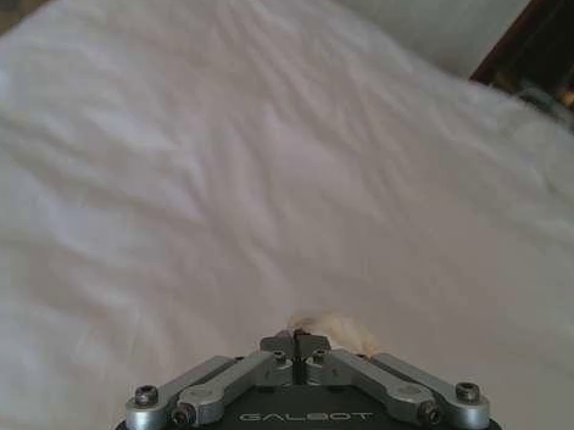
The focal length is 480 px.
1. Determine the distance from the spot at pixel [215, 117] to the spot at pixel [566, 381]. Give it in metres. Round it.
0.50 metres
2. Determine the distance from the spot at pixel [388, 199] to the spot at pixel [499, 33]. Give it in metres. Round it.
3.39 metres
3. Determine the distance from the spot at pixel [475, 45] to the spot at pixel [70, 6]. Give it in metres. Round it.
3.46 metres
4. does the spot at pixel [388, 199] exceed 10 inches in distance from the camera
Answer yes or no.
Yes
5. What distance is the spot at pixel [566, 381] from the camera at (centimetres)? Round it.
54 centimetres
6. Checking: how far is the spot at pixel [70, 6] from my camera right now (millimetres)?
611 millimetres
